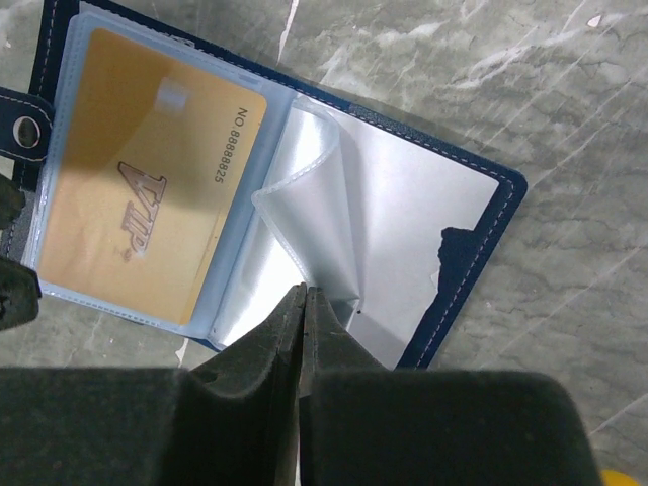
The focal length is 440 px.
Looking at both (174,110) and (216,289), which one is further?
(216,289)

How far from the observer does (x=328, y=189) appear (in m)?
0.139

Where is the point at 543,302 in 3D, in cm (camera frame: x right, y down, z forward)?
(6.9, 1.9, 13.9)

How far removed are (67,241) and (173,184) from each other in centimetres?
4.2

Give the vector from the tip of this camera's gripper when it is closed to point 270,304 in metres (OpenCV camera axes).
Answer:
(-0.013, 0.004, 0.009)

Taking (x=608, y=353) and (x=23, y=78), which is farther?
(x=23, y=78)

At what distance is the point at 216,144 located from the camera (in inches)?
5.51

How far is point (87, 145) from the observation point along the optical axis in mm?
138

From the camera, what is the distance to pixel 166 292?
155 mm

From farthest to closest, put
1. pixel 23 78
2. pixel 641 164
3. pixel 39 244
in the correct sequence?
pixel 23 78 > pixel 39 244 > pixel 641 164

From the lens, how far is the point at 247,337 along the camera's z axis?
97mm

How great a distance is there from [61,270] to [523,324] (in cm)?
15.6

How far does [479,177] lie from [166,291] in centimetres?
11.1

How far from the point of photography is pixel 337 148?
0.137 meters

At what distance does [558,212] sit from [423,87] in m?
0.056

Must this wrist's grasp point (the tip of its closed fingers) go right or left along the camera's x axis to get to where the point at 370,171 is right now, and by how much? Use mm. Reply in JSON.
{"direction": "right", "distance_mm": 21}

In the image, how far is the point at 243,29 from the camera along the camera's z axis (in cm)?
14.4

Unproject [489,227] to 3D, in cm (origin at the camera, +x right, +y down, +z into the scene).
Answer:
(5.1, -0.5, 13.5)

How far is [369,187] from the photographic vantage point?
5.54 inches

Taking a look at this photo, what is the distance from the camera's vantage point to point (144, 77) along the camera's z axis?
0.438ft

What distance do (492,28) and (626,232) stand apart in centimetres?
7.2

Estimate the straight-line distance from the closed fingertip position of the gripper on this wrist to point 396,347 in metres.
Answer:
0.036

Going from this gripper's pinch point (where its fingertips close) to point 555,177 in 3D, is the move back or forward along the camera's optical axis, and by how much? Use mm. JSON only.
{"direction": "back", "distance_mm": 19}

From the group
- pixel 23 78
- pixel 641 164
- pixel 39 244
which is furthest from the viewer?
pixel 23 78

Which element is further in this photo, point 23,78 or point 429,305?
point 23,78

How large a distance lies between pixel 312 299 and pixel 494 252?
2.36 inches

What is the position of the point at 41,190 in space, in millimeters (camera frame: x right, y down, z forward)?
(-92, -17, 142)
